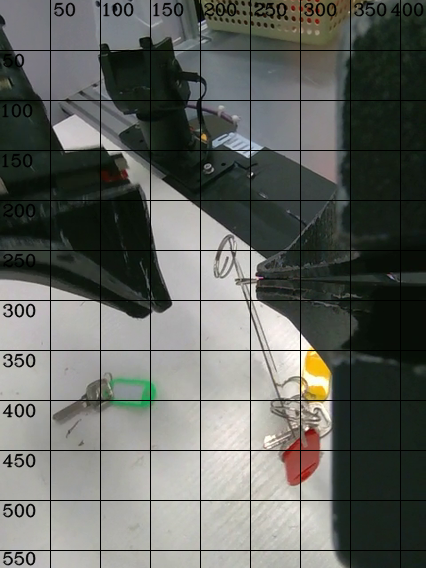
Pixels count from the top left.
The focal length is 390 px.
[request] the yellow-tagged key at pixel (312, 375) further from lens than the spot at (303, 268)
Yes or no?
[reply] Yes.
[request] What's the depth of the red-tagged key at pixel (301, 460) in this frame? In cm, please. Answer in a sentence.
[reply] It's 26.6 cm away.
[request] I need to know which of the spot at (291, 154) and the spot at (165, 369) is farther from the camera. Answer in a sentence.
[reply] My answer is the spot at (291, 154).
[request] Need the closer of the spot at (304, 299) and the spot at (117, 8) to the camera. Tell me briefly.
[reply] The spot at (304, 299), I think.
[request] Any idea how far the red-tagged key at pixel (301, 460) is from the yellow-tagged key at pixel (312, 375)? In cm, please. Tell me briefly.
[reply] Approximately 6.4 cm.
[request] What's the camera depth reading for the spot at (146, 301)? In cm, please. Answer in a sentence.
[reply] It's 23.8 cm away.
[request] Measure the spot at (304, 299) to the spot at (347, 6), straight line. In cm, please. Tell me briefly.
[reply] roughly 72.1 cm
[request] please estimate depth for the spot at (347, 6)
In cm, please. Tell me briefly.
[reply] About 61.2 cm.
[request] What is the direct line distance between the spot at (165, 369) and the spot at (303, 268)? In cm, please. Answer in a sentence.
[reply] It comes to 26.1 cm.
